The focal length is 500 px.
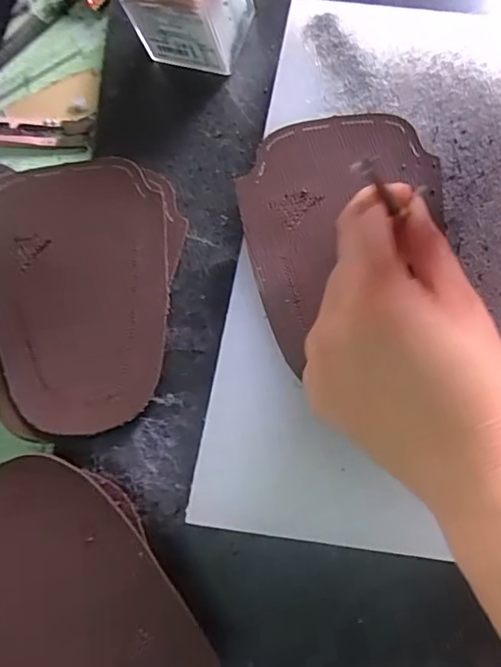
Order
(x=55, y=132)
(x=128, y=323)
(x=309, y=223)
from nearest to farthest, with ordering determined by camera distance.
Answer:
1. (x=309, y=223)
2. (x=128, y=323)
3. (x=55, y=132)

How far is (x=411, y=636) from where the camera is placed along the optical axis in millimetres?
236

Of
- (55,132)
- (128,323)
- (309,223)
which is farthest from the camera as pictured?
(55,132)

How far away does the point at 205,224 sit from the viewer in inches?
12.12

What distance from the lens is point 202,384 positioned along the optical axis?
0.285m

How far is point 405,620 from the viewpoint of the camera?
0.780ft

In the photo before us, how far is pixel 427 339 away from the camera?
15.7 centimetres

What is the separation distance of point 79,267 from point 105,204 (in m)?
0.039

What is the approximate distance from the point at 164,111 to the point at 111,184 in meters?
0.064

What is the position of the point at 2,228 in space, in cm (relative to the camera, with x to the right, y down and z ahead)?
(-13.0, -6.1, 31.8)

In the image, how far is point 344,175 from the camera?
0.858 ft

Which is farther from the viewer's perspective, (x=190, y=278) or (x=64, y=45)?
(x=64, y=45)

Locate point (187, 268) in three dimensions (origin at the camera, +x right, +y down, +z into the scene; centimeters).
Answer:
(-3.0, -3.9, 30.3)

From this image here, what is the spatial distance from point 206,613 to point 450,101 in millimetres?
295

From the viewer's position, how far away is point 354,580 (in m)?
0.247

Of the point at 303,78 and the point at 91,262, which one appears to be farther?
the point at 91,262

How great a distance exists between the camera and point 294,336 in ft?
0.818

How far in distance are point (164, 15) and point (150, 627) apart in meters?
0.316

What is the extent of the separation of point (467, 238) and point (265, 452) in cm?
14.6

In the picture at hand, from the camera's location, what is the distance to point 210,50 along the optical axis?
0.311 meters

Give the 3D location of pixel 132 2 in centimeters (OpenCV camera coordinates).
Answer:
(-6.0, -18.4, 29.1)

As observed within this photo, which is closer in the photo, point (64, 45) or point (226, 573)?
point (226, 573)

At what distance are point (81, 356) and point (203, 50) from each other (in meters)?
0.195
